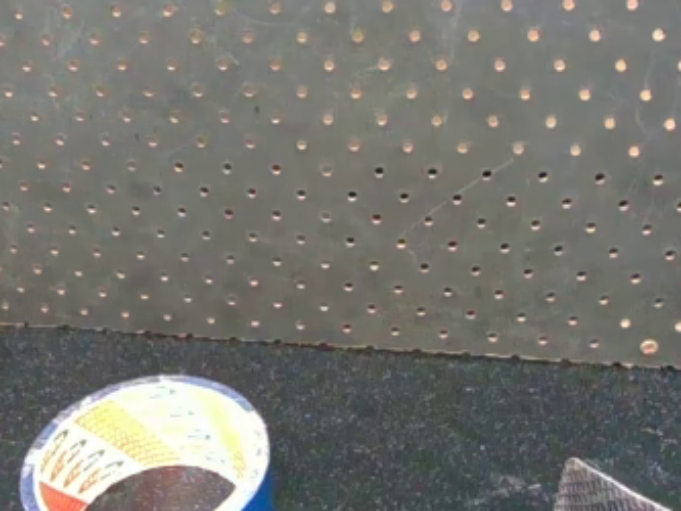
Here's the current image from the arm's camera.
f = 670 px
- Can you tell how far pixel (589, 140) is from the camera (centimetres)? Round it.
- 33 centimetres
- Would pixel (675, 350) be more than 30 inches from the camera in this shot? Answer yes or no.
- no
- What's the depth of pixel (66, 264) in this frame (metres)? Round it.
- 0.37 metres
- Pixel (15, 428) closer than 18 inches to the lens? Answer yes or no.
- yes
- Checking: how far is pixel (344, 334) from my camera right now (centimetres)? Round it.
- 38 centimetres
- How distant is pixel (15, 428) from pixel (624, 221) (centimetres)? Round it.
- 32 centimetres
